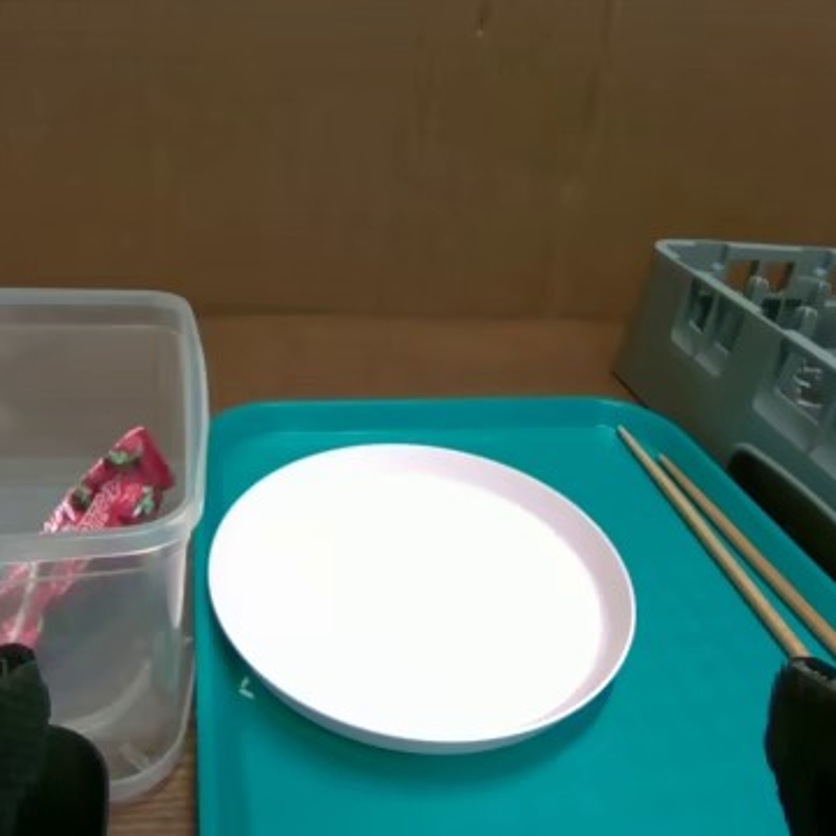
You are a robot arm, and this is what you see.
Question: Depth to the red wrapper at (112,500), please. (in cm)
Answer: I'd estimate 29.1 centimetres.

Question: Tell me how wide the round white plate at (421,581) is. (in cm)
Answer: It's about 17.9 centimetres across.

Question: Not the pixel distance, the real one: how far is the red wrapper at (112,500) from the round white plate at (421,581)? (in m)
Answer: About 0.139 metres.

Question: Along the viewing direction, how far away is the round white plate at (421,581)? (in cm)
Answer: It's 34.7 centimetres away.

